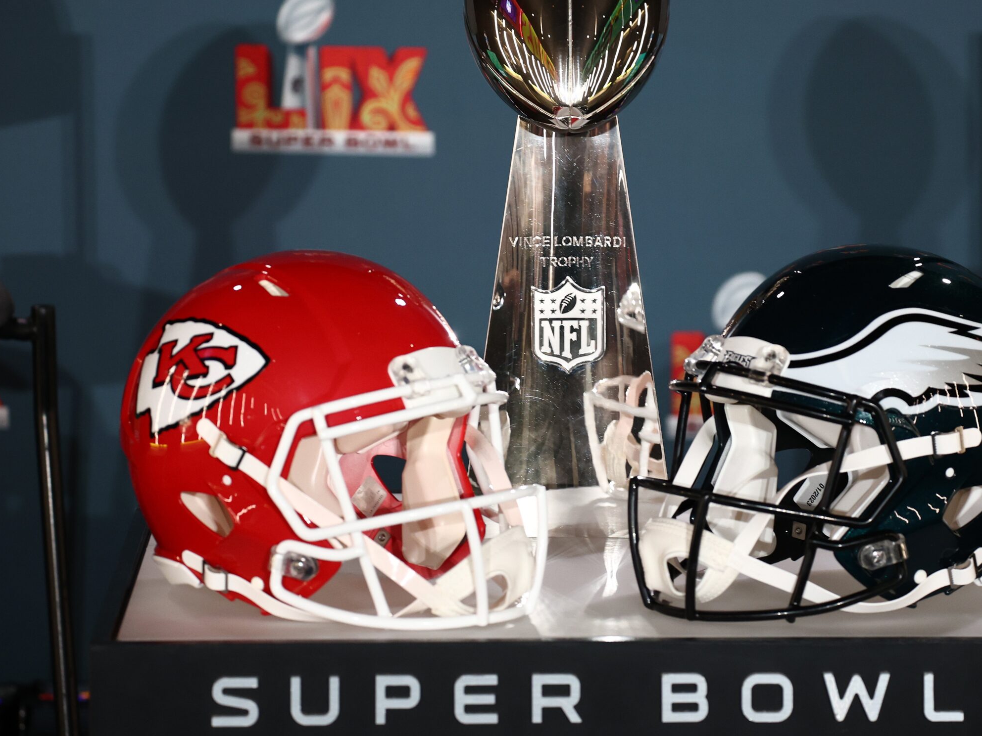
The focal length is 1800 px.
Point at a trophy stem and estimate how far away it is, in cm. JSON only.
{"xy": [569, 312], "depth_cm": 160.1}
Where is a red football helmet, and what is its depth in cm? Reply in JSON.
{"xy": [319, 445], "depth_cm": 138.6}
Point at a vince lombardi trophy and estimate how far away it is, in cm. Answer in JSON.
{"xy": [571, 186], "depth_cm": 160.7}
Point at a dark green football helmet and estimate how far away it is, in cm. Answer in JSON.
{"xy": [850, 446], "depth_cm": 141.2}
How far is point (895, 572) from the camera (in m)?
1.384
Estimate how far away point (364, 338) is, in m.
1.386
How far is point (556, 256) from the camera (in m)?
1.599
